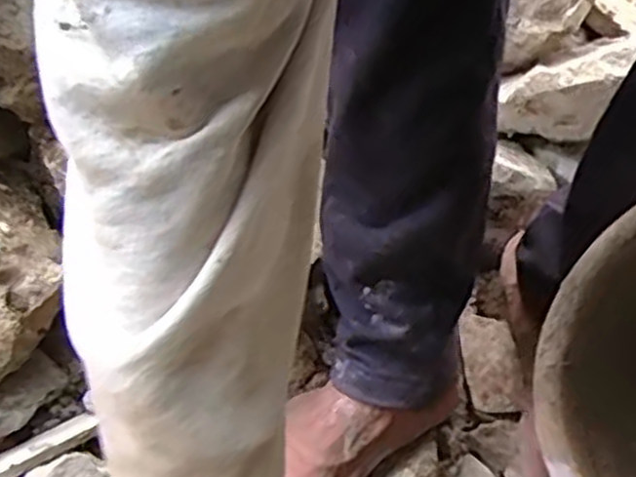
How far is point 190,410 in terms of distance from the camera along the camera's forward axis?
29.4cm

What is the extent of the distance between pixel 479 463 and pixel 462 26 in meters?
0.327

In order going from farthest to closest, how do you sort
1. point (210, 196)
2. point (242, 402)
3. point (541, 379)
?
1. point (541, 379)
2. point (242, 402)
3. point (210, 196)

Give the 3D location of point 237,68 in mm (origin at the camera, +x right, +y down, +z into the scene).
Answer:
(-28, -59, 266)

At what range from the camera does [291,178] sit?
0.994 feet

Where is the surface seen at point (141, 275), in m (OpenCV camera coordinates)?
(-0.065, 0.014, 0.276)

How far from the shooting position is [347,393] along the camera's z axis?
528 millimetres

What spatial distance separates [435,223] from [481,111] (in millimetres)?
70

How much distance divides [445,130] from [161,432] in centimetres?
24.6

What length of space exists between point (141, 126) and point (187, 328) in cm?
7.7

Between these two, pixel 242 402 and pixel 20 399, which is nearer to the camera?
pixel 242 402

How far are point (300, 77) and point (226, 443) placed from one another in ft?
0.481

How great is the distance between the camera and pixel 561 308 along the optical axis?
45.1 centimetres

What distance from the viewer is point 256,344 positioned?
1.002 feet

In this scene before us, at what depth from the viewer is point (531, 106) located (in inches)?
25.40

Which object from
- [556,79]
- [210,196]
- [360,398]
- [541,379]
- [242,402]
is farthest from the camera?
[556,79]

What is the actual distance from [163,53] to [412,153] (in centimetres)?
23.6

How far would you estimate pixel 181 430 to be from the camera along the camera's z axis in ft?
0.967

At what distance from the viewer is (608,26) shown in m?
0.731

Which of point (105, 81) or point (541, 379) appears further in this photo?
point (541, 379)

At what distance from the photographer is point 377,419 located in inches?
20.63

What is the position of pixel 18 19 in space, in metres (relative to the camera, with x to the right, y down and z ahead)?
(-0.184, -0.134, 0.454)

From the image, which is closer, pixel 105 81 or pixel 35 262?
pixel 105 81
